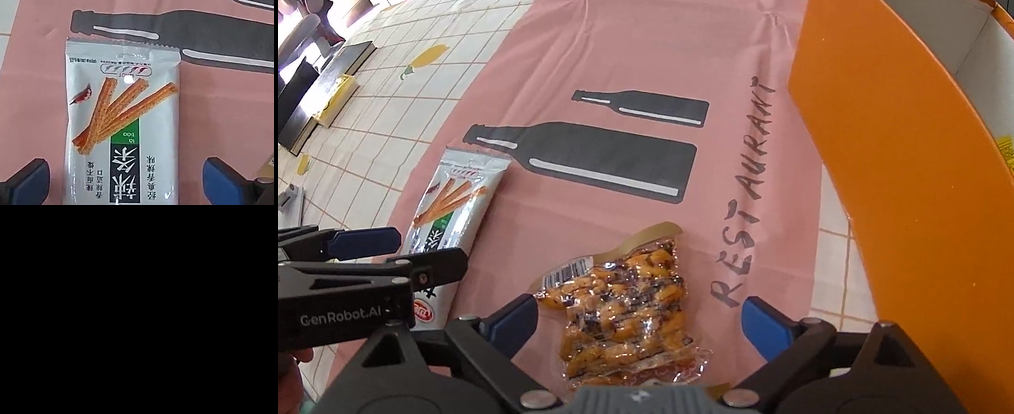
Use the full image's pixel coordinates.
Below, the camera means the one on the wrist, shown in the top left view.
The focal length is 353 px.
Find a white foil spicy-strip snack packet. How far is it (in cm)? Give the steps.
Location: (122, 153)
Opposite edges: (66, 150), (177, 150)
Span in pixels = 177 - 66 = 111 px
True span ~ 5.2 cm
Depth = focal length * true span / span in pixels = 353 * 5.2 / 111 = 16.5 cm
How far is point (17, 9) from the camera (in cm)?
20.9
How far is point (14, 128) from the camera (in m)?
0.17
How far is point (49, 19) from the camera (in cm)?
20.9
